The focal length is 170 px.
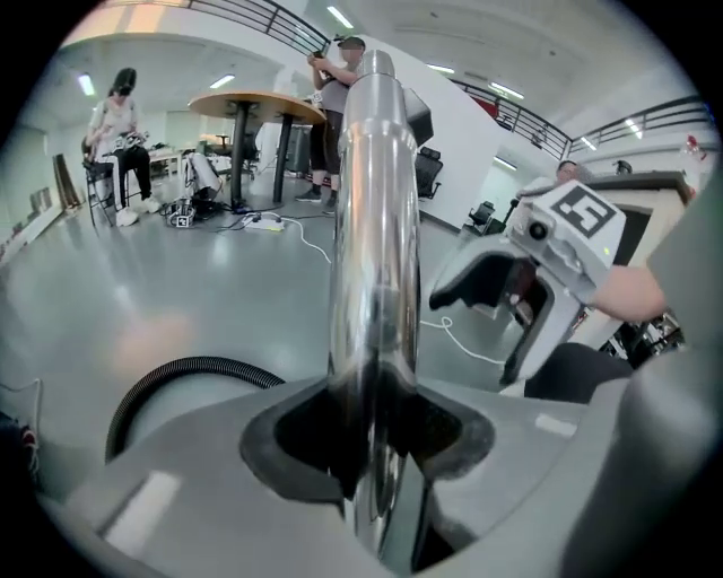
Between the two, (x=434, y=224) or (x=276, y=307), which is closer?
(x=276, y=307)

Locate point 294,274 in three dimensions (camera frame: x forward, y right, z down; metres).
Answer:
(0.636, -0.272, -0.064)

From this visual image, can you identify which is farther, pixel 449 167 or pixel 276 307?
pixel 449 167

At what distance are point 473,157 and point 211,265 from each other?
3.679m

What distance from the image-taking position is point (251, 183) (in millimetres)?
1800

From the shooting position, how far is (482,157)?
6.925 ft

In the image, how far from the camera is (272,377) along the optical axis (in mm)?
333

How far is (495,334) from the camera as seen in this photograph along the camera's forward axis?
0.699 meters

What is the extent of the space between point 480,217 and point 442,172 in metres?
2.871

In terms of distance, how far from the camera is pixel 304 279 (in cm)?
63.1

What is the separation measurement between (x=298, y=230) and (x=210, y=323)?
737mm

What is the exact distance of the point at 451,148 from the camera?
221.7 cm

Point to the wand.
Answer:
(373,215)

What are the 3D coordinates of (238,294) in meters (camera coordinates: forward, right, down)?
(0.485, -0.409, 0.009)

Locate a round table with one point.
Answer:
(243,107)

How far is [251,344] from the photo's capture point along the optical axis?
382mm

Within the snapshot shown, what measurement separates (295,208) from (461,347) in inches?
58.51

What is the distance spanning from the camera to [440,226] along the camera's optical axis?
270.1 centimetres

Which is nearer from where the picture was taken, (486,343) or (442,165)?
(486,343)
